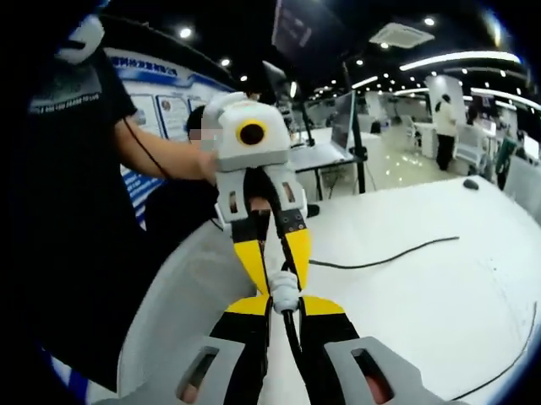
<question>Straight-line distance, the surface at (358,78) to the gland at pixel (284,291)?
(A) 617.9 centimetres
(B) 1175.2 centimetres
(C) 170.8 centimetres
(D) 324.8 centimetres</question>
<answer>(A)</answer>
<question>the depth at the surface at (252,143)?
(A) 32.6 centimetres
(B) 7.2 centimetres
(C) 69.4 centimetres
(D) 15.3 centimetres</question>
<answer>(D)</answer>
<question>farther from camera: the gland at pixel (284,291) or the surface at (155,116)?
(A) the gland at pixel (284,291)
(B) the surface at (155,116)</question>
<answer>(B)</answer>
<question>How far off is the surface at (252,143) from the surface at (368,83)?
(A) 635.4 centimetres
(B) 384.7 centimetres
(C) 232.9 centimetres</question>
<answer>(A)</answer>
<question>Checking: how far is the surface at (201,333) from the surface at (155,116)?
(A) 534.6 centimetres
(B) 326.8 centimetres
(C) 199.8 centimetres
(D) 874.5 centimetres</question>
<answer>(C)</answer>
<question>Which has more distance from the camera: the surface at (368,83) or the surface at (306,245)?
(A) the surface at (306,245)
(B) the surface at (368,83)</question>
<answer>(B)</answer>
<question>Say the depth of the surface at (201,333).
(A) 80.4 centimetres
(B) 23.0 centimetres
(C) 34.9 centimetres
(D) 53.0 centimetres</question>
<answer>(B)</answer>
<question>Is it the case that the surface at (229,64) is closer to the camera than the surface at (358,78)?
(A) Yes
(B) No</question>
<answer>(A)</answer>
